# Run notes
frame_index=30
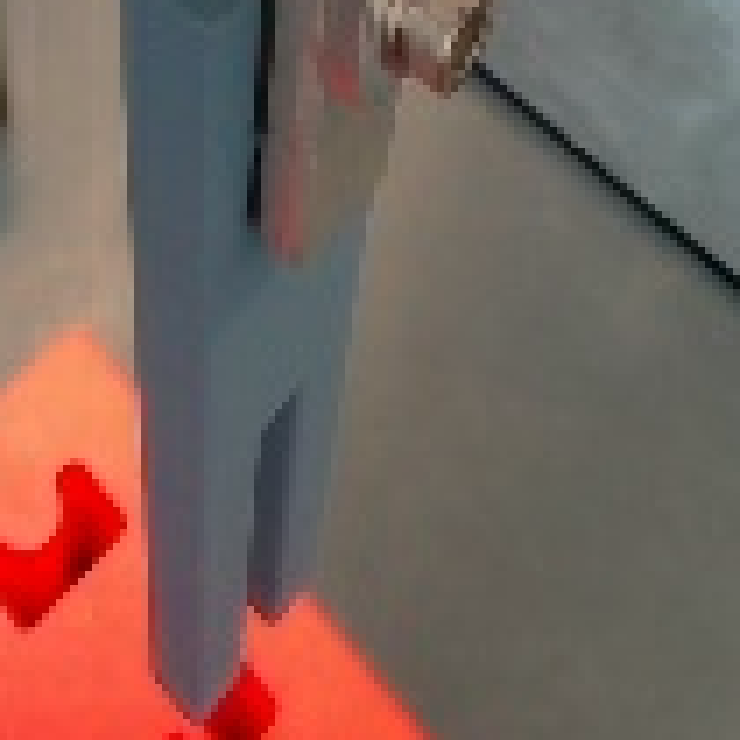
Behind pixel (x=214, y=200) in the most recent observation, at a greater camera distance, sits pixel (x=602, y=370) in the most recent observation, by 33 cm.
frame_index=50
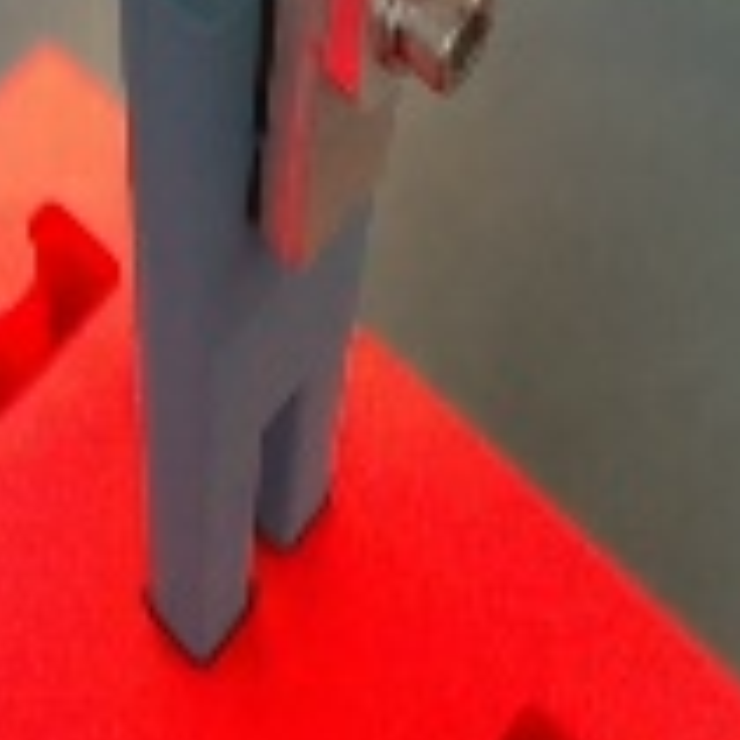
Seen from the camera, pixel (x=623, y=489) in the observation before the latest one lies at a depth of 43 cm.
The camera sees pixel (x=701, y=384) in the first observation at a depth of 46 cm.
